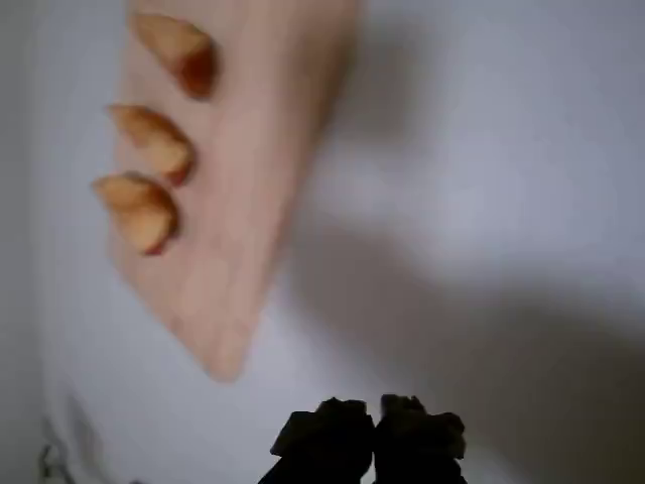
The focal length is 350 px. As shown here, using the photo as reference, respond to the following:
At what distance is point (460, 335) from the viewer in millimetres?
105

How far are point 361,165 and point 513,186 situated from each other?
0.043m

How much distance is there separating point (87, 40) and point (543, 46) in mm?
229

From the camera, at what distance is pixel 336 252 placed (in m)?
0.126

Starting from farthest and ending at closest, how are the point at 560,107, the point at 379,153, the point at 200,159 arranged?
the point at 200,159
the point at 379,153
the point at 560,107

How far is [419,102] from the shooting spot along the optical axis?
0.098 m

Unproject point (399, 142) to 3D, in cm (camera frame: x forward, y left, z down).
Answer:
(10.4, -3.1, -3.6)

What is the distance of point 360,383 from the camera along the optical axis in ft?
0.430

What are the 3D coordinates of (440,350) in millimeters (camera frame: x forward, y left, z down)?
(109, -46, 27)

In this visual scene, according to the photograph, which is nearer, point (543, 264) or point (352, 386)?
point (543, 264)

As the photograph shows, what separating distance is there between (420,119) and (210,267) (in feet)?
0.348

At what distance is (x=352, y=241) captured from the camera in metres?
0.121

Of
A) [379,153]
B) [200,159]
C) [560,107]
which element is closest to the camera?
[560,107]

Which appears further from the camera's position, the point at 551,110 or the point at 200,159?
the point at 200,159

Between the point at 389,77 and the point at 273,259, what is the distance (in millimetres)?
74

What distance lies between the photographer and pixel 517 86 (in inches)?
3.30

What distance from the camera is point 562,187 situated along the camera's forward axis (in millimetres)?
83

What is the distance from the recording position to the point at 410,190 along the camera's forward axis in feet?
0.343

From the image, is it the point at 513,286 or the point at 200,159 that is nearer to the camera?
the point at 513,286

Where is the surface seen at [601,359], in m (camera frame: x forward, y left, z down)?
(0.084, -0.074, 0.023)

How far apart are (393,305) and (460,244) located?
0.096 ft

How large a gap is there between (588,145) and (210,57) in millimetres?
119

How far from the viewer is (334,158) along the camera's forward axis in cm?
11.7
